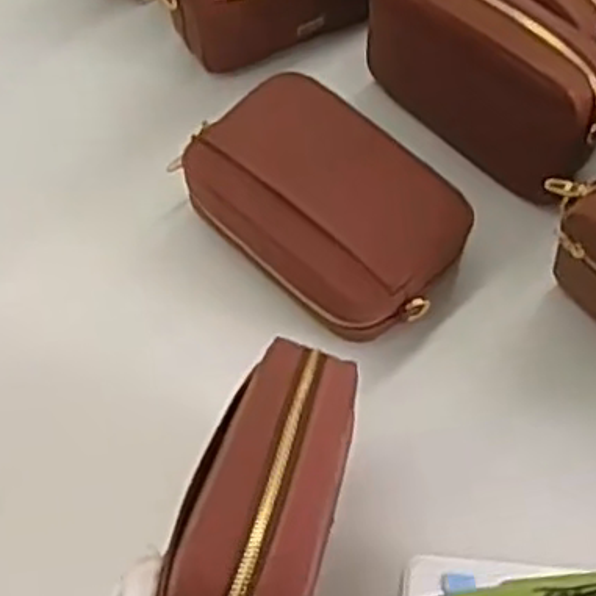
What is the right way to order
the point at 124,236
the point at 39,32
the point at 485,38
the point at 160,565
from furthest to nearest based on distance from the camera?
the point at 39,32 > the point at 124,236 > the point at 485,38 > the point at 160,565

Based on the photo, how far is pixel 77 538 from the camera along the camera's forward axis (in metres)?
0.69

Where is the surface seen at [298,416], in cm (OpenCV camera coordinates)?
(0.0, 6.0, 47.7)

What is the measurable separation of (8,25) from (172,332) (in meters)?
0.31

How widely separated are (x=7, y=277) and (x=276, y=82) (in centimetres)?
24.8

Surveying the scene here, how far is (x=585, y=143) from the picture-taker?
62.6 cm

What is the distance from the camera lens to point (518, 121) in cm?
64.9

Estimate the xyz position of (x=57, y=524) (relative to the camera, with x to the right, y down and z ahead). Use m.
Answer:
(-0.173, 0.164, 0.689)

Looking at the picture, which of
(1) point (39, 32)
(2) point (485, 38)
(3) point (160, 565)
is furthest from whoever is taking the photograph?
(1) point (39, 32)

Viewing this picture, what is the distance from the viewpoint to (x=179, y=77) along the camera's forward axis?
30.16 inches

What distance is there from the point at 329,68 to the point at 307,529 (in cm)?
43.4

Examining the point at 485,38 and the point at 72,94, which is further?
the point at 72,94

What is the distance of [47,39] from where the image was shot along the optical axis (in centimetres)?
79.3

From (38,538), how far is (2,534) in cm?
2.8

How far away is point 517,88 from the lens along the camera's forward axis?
24.79 inches

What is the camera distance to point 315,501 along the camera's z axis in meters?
0.47

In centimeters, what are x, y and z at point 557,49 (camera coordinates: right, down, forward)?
(17.0, -16.2, 61.1)

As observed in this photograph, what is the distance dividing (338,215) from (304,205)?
0.02 metres

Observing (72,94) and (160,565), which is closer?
(160,565)

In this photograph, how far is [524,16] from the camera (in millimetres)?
623

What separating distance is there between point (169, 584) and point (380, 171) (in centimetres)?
32.5

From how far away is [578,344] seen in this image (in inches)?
25.31
